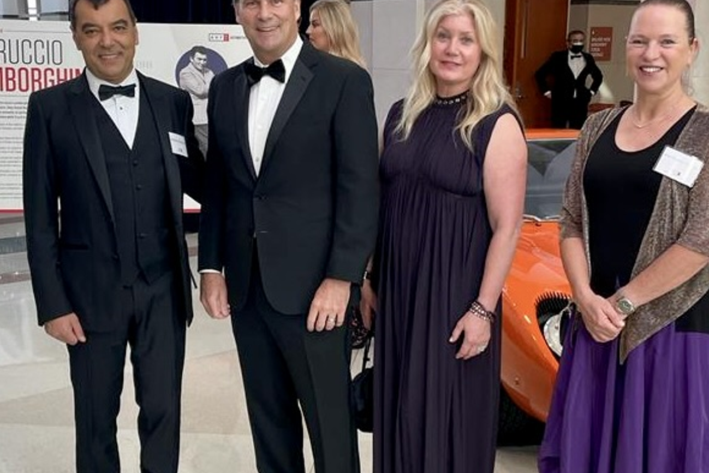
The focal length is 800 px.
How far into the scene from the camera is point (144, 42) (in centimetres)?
535

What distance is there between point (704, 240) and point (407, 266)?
704mm

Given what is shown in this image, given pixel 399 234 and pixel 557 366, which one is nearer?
pixel 399 234

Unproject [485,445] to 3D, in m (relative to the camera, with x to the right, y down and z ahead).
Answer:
(0.34, 0.54, 2.08)

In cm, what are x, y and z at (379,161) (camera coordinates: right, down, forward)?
(6, -19, 207)

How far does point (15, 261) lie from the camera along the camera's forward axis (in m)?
5.85

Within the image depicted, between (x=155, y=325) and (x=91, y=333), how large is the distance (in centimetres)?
17

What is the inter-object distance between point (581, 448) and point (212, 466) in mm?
1451

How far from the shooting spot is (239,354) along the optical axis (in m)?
2.29

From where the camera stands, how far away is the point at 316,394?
7.17 ft

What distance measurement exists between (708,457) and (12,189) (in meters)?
4.77

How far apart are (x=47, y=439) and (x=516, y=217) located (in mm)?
2180

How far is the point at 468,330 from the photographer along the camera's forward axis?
1969 mm

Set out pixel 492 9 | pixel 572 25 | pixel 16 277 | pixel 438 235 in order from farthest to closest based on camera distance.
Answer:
pixel 572 25 → pixel 492 9 → pixel 16 277 → pixel 438 235

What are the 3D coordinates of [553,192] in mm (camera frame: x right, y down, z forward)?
(858, -189, 3417)

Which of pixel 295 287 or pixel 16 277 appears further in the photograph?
pixel 16 277

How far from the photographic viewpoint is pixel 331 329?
6.96 ft

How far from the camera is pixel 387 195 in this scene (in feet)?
6.80

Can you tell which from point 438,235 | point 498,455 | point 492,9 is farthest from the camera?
point 492,9

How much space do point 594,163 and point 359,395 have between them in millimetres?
931

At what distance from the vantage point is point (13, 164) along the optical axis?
5.32 metres

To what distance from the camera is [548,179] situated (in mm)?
3428

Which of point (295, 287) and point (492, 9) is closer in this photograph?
point (295, 287)
